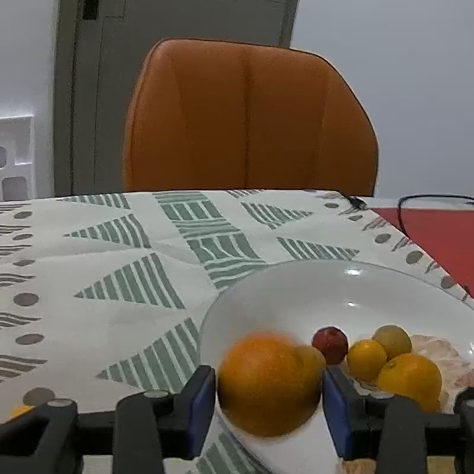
**How wide is the large orange near (267, 389), for grasping purposes? Use a full sentence.**
A grasp on the large orange near (267, 389) requires a jaw opening of about 3.3 cm.

**Measure how far the small yellow fruit near (411, 376) and the white plate near (296, 299) are from each other. Use a full sentence.**
The straight-line distance between the small yellow fruit near (411, 376) and the white plate near (296, 299) is 9.8 cm.

**Of the small yellow fruit near (411, 376) and the white plate near (296, 299), which sits deeper in the scene? Use a full sentence.**
Of the pair the small yellow fruit near (411, 376) and the white plate near (296, 299), the one farther out is the white plate.

